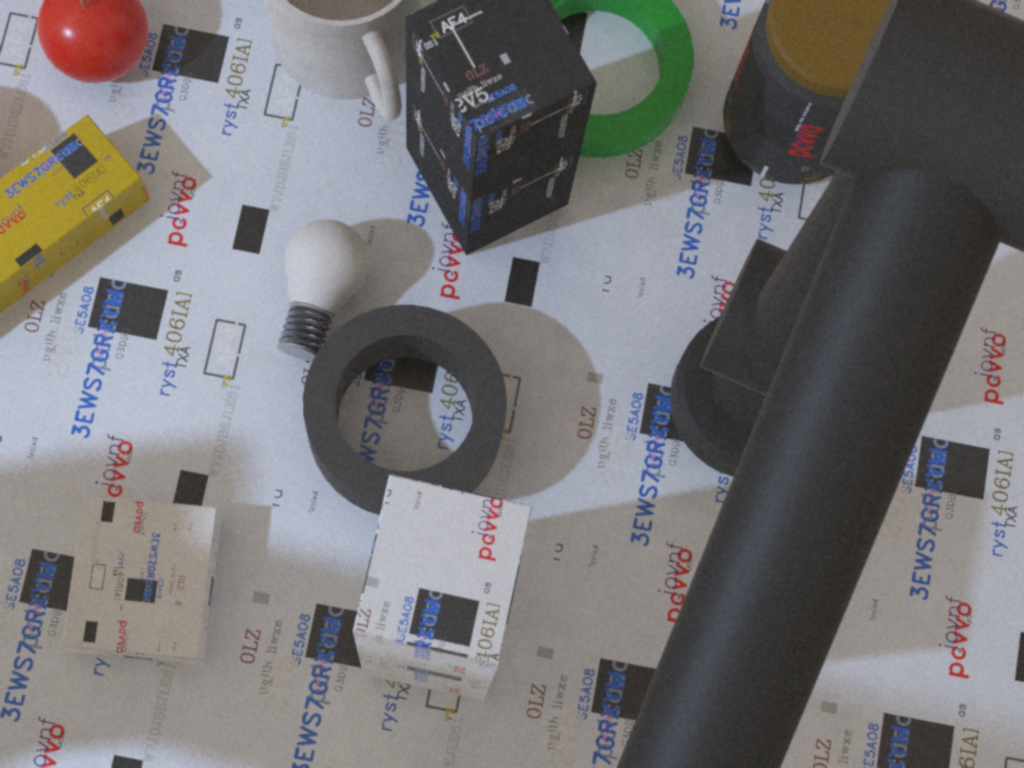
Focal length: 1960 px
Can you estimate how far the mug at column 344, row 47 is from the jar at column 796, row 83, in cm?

Roughly 24.9 cm

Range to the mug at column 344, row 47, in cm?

Roughly 107.8 cm

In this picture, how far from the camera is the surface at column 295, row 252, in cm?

Roughly 108.5 cm

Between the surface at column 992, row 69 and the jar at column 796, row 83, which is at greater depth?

The jar at column 796, row 83

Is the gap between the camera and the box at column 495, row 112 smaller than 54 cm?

No

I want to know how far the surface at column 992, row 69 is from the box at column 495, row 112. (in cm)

Roughly 36.5 cm

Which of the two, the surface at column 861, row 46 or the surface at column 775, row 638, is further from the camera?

The surface at column 861, row 46

